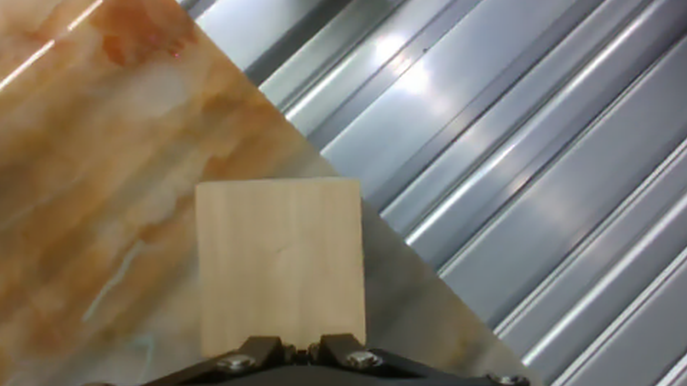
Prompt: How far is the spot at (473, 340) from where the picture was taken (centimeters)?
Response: 30.8

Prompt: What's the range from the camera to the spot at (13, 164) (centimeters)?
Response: 26.7

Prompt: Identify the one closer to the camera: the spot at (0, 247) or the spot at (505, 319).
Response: spot at (0, 247)

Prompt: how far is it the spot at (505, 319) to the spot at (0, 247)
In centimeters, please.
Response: 22.6

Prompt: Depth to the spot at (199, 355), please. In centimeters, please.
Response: 28.6

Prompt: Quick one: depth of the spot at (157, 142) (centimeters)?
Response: 27.7

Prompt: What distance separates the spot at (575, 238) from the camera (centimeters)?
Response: 31.5

